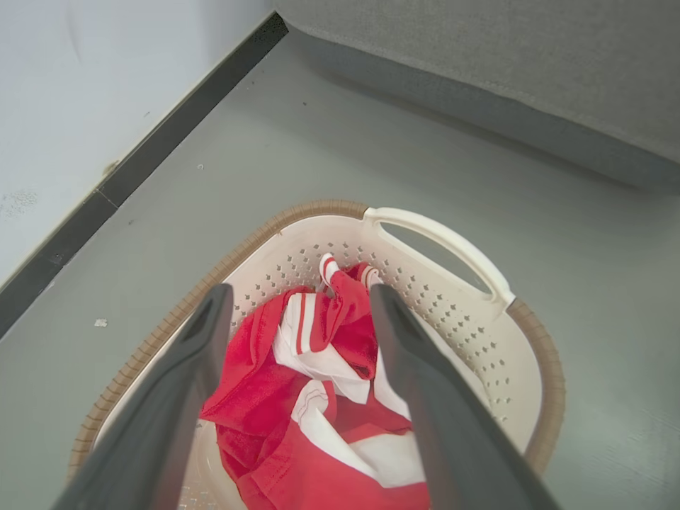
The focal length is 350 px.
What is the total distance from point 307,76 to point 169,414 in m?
0.579

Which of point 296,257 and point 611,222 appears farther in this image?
point 611,222

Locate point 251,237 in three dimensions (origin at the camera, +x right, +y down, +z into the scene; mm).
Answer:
(-67, -13, 260)

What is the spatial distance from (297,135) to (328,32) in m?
0.147

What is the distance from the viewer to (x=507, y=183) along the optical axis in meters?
0.437

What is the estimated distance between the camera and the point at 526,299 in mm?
375

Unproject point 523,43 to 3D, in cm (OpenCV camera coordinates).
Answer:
(15.1, -17.3, 28.6)

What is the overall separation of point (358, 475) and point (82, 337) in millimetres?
365

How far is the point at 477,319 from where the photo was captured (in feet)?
0.822

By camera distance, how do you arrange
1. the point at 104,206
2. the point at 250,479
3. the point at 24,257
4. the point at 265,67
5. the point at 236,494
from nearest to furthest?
the point at 250,479 < the point at 236,494 < the point at 24,257 < the point at 104,206 < the point at 265,67

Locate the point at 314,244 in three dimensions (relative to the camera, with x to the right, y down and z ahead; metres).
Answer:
(-0.022, -0.008, 0.295)

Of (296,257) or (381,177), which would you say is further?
(381,177)

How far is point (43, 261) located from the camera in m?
0.403

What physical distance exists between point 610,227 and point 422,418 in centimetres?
44.5

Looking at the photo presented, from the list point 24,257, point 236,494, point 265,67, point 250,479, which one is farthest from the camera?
point 265,67

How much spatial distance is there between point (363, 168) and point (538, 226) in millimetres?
218

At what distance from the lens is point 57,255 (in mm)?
415

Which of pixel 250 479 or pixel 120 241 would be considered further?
pixel 120 241

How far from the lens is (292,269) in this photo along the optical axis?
30.8 cm

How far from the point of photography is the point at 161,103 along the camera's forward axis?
1.448ft

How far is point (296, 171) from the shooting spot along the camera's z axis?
47.0 cm

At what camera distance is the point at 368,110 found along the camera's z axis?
50.6cm

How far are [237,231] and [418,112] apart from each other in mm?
302
